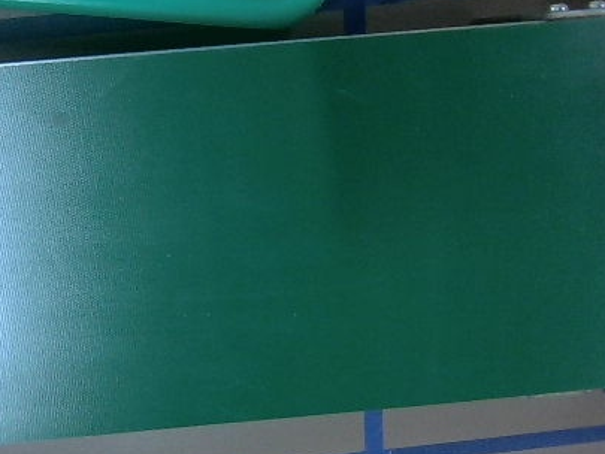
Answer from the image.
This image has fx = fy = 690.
Query: Is point (601,127) nearer the camera than point (153,439), or is it the reverse?
Result: point (601,127)
Query: what depth is point (323,305) at
I need it in inches. Round it. Write numbers in words.
Result: eleven inches
Query: How far away does point (72,277) sit from the point where this was shot (inches)? Round it. Write numbers in words.
Result: ten inches
Query: Tell me the distance from the viewpoint to point (414,124). I need it in inches. Round it. Write numbers in words.
Result: ten inches
Query: Point (153,439) to point (323,305), how far (inches)? Round it. Write numbers in words.
Result: six inches
Query: What's the camera depth reading for point (404,297) (inches)? Round it. Write numbers in words.
Result: eleven inches
